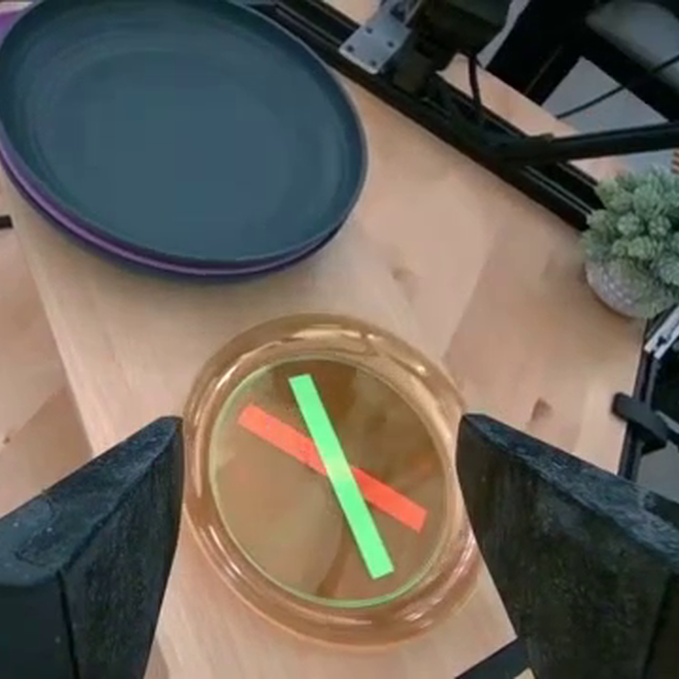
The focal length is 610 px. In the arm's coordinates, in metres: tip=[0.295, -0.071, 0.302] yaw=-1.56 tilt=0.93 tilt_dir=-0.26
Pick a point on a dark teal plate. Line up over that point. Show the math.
Dark teal plate: at (180, 129)
Spot straight below the gripper: (112, 630)
Gap right in the image ≈ -0.016 m (measured in the arm's xy plane; from this camera angle, the point appears right of the landing spot)
Gap up in the image ≈ 0.232 m
Image right, in the arm's axes = (cos(yaw), sin(yaw)) = (cos(-1.56), sin(-1.56)) = (0.011, -1.000)
Image up, in the arm's axes = (-sin(yaw), cos(yaw)) = (1.000, 0.011)
Move = gap right × image right + gap up × image up = -0.016 × (0.011, -1.000) + 0.232 × (1.000, 0.011) = (0.232, 0.019) m
Target = tip + move = (0.295, -0.071) + (0.232, 0.019) = (0.527, -0.052) m
Distance to move = √(0.232² + 0.019²) = 0.233 m
Lined up to begin with (within 0.02 m)? 0.233 ≥ 0.02, so no
